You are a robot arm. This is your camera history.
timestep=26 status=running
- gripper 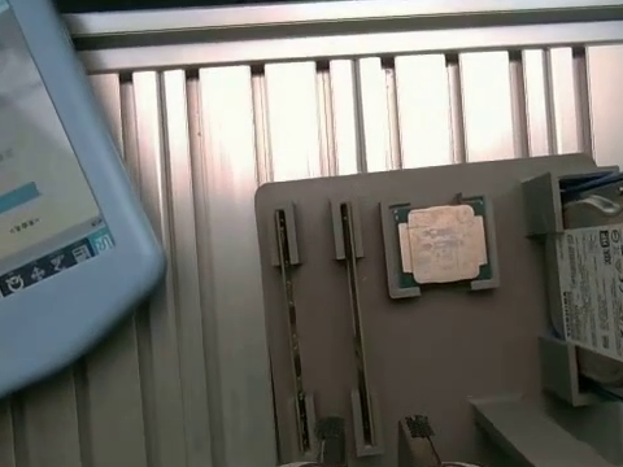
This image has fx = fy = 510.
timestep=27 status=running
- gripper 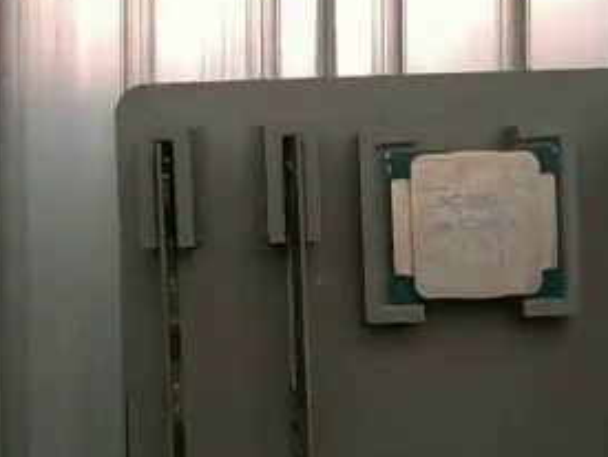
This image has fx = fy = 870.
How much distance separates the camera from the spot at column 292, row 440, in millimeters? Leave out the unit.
270
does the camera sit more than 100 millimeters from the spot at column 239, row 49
Yes
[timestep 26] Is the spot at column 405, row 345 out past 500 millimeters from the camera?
No
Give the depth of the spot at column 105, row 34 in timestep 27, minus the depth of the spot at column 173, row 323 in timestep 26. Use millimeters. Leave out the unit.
-41
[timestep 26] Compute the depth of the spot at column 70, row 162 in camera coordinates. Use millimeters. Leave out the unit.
283
